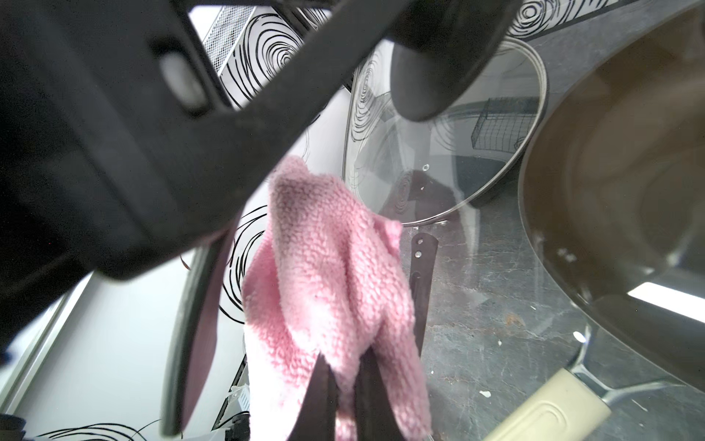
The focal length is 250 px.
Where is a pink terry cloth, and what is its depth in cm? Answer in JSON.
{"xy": [328, 275], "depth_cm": 8.3}
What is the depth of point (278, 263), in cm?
9.3
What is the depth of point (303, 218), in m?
0.090
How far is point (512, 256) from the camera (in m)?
0.313
